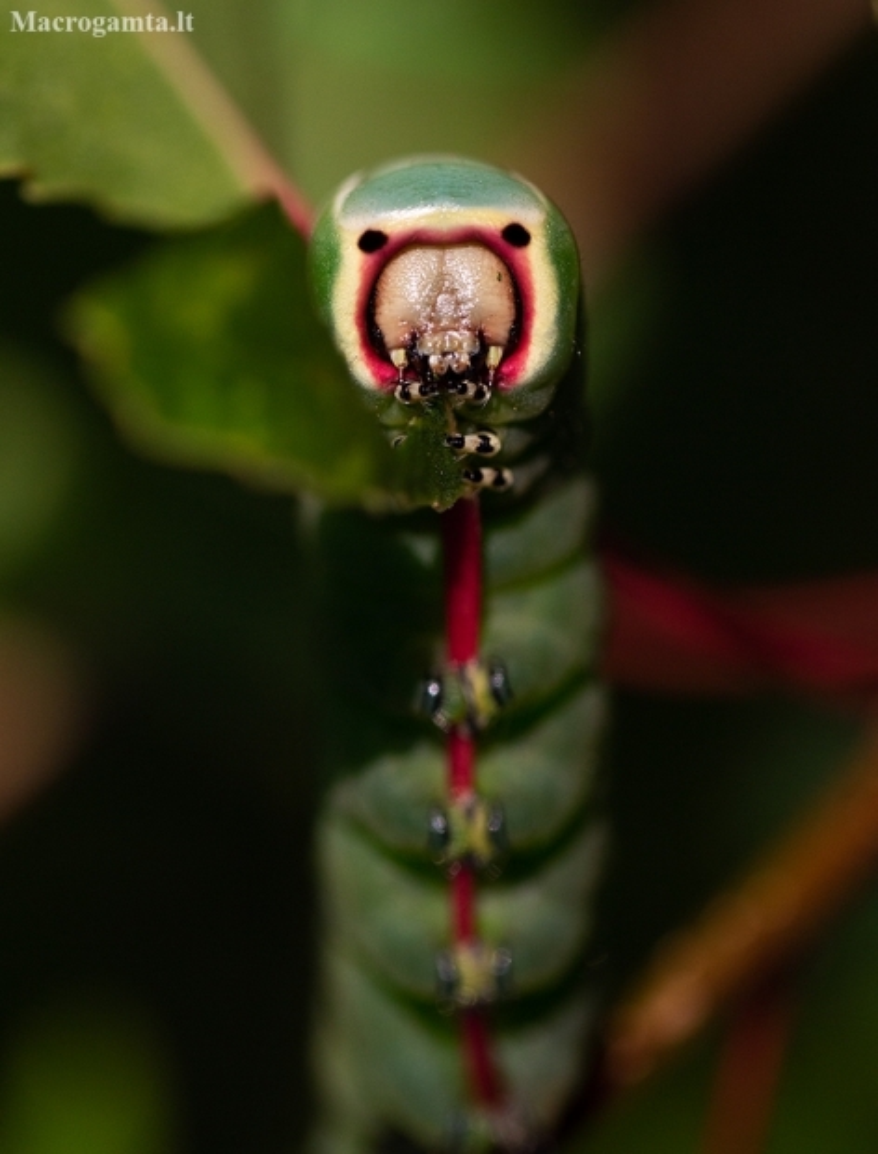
How much distance separates the camera from the green leaf at pixel <233, 365> (centimetres)? Round it. Write numbers in words.
Ten centimetres.
